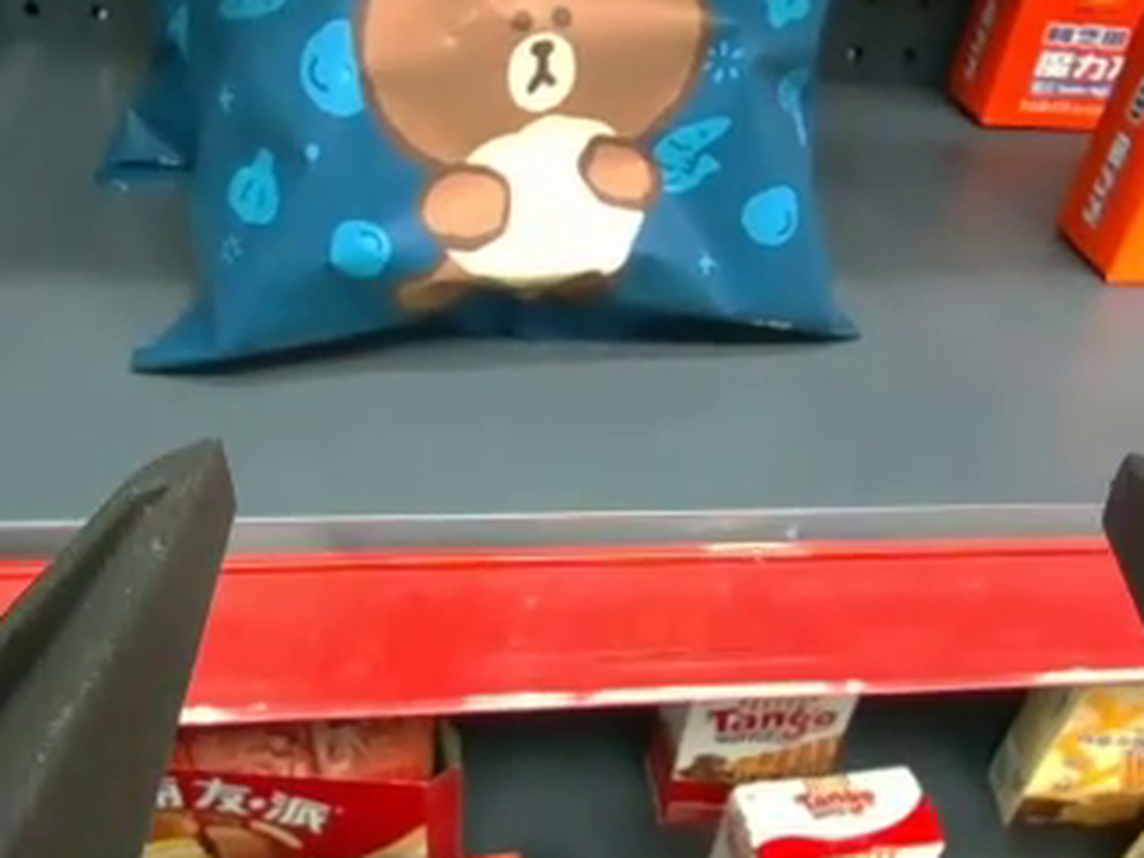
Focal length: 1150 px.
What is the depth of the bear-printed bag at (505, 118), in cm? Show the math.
Real size ≈ 16.5 cm
Edges: (196, 129), (808, 108)
Size in pixels = √((808 − 196)² + (129 − 108)²) = 612 px
Depth = focal length × real size ÷ size in pixels = 1150 × 16.5 ÷ 612 = 31.0 cm
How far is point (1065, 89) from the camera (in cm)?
49.2
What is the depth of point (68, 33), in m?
0.458
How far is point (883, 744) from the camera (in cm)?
74.5
